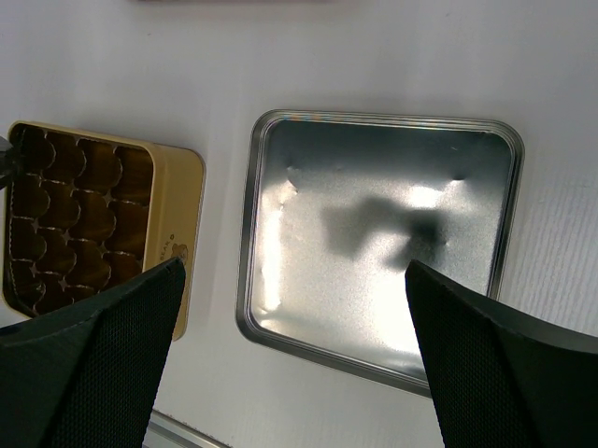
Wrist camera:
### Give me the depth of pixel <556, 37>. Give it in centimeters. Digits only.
21.1

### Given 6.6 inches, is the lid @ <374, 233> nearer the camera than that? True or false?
False

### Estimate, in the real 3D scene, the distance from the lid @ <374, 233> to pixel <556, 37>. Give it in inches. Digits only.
6.3

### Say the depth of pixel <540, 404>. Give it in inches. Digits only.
2.6

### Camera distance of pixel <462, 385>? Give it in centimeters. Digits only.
9.9

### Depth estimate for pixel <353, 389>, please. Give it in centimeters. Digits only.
27.8

